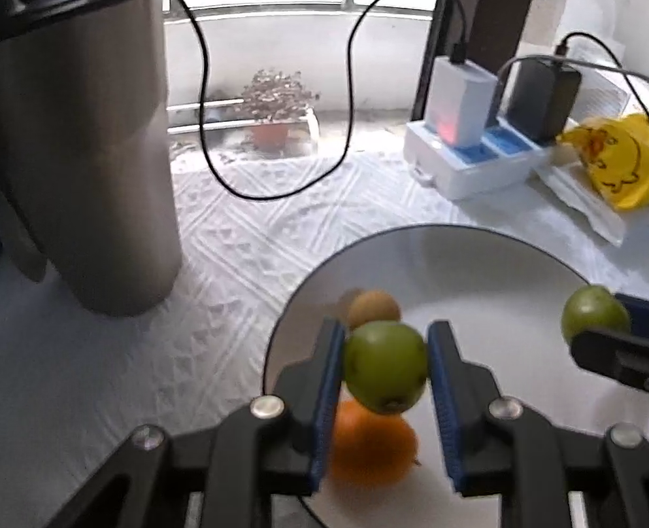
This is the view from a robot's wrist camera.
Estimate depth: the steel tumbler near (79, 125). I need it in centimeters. That's 11.3 centimetres.
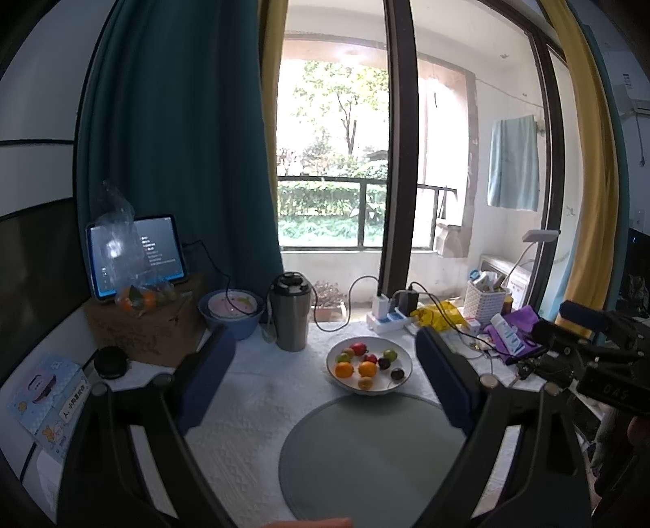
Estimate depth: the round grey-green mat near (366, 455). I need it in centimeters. That's 28.2 centimetres.
